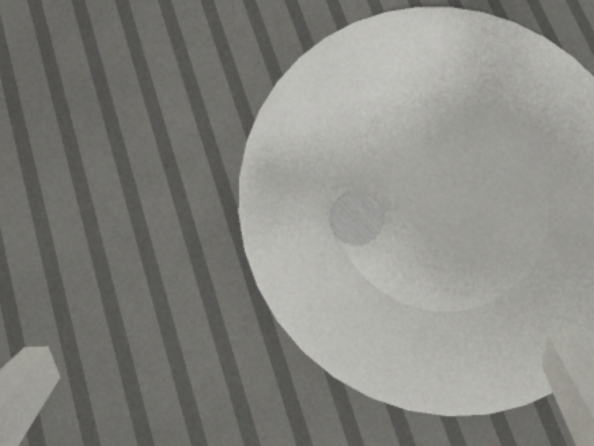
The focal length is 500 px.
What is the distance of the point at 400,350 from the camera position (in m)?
0.174

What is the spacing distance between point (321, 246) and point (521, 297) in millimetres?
77

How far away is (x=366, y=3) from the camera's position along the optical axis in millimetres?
212

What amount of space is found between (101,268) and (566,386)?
0.167 m

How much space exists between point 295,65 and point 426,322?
0.357 feet

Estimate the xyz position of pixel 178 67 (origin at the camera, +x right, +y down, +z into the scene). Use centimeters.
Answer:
(-4.9, -6.5, 21.0)

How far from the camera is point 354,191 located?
0.193m

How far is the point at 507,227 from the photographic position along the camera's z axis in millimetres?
188

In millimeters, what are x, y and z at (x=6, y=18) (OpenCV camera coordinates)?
(-121, -86, 218)

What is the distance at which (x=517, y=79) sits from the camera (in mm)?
191

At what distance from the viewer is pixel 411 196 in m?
0.192

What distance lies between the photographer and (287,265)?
0.180 metres

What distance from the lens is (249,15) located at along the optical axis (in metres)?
0.213

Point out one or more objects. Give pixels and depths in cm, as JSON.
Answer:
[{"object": "plate", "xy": [461, 203], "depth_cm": 19.0}]
